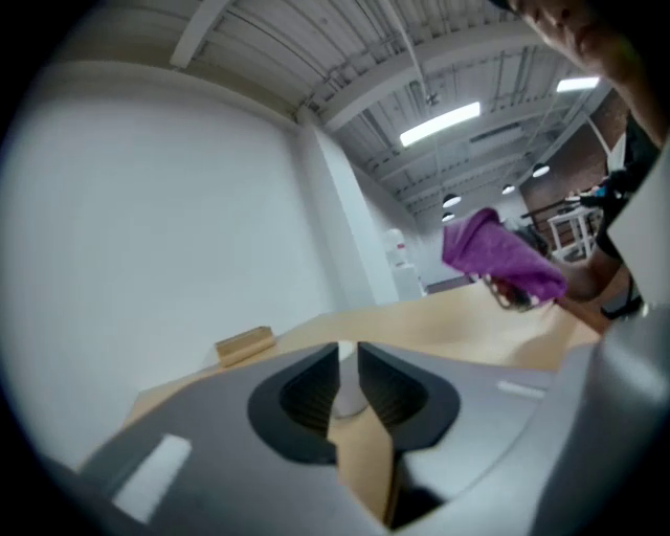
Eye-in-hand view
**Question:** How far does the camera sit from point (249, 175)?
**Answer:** About 85.2 centimetres.

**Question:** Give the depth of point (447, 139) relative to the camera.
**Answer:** About 216.7 centimetres.

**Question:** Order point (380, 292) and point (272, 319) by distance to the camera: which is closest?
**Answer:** Point (272, 319).

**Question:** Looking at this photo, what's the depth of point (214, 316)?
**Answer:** About 54.6 centimetres.

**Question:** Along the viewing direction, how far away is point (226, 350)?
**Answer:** About 44.4 centimetres.

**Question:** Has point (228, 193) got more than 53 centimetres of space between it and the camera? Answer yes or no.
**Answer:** Yes.

